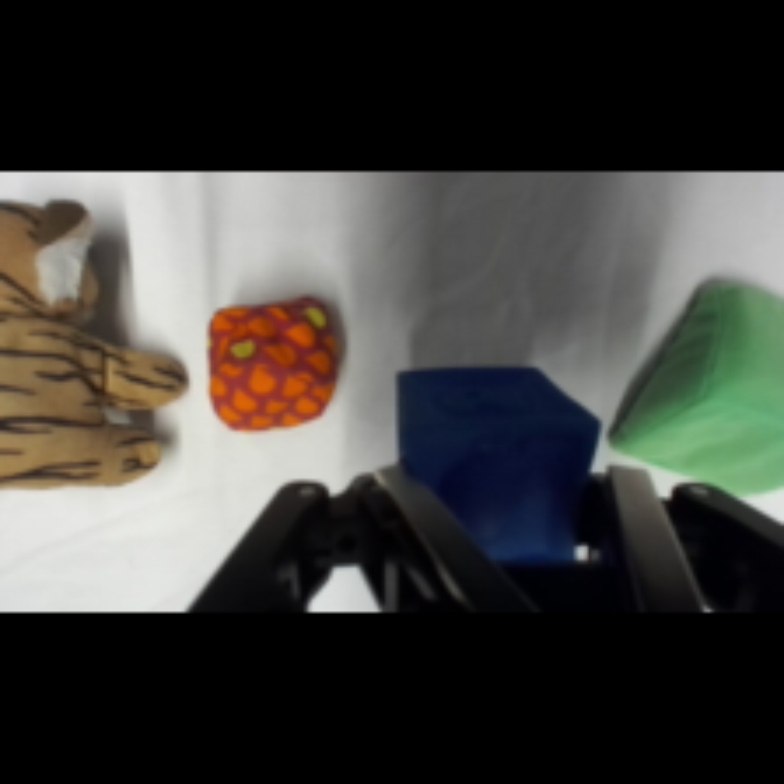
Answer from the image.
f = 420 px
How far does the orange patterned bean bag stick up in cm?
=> 5.5cm.
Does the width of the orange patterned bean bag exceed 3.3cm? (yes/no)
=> Yes.
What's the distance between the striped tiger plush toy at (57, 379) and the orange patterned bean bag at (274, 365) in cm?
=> 9.7cm.
